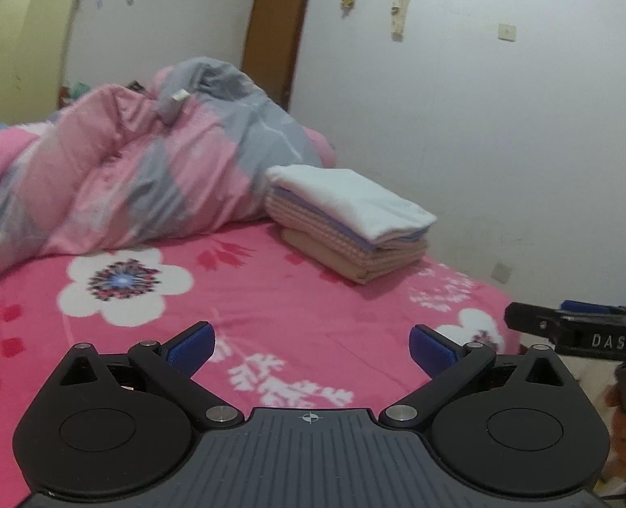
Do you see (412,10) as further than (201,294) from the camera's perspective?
Yes

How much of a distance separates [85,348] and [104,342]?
326 millimetres

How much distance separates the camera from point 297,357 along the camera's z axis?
0.37 m

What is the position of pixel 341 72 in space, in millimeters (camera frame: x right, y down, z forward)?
(182, -1162, 1677)

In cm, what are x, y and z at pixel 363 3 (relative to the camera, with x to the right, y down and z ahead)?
(32.3, -157.0, 139.0)

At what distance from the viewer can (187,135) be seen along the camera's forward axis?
59.4 cm

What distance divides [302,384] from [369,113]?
1.64 m

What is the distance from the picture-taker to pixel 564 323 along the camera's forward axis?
123 mm

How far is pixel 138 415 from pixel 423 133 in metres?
1.60

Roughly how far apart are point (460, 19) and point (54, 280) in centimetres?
181.2

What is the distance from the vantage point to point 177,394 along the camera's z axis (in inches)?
2.53

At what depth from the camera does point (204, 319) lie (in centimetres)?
40.4

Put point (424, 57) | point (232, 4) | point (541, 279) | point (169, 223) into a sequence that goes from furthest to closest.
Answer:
point (232, 4)
point (424, 57)
point (541, 279)
point (169, 223)

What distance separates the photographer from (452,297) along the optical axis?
0.56m

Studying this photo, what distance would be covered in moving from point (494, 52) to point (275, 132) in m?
1.14

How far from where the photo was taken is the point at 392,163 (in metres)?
1.56

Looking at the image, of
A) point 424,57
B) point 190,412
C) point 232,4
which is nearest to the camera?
point 190,412

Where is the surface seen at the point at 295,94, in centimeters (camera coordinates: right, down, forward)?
(-13.1, -119.8, 204.4)

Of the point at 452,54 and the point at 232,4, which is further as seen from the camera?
the point at 232,4

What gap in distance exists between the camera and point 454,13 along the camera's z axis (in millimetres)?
1029

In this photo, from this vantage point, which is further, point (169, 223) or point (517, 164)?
point (517, 164)

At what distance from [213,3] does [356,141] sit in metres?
2.05

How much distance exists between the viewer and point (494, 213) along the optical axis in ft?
3.92
